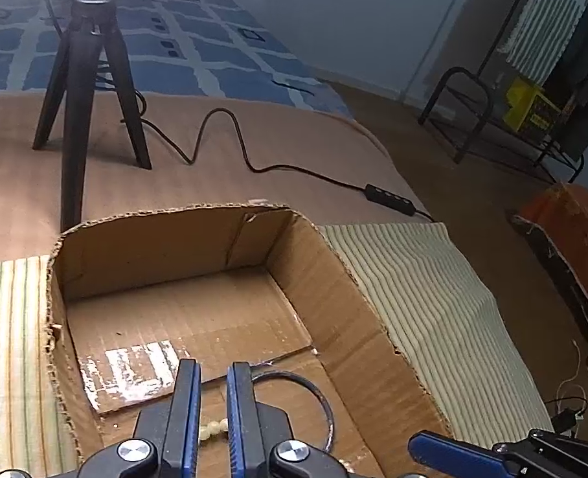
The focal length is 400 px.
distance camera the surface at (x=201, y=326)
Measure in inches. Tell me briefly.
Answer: 9.7 inches from the camera.
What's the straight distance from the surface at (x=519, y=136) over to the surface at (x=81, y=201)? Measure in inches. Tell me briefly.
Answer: About 86.5 inches.
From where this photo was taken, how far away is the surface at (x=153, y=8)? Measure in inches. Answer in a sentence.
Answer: The depth is 31.9 inches.
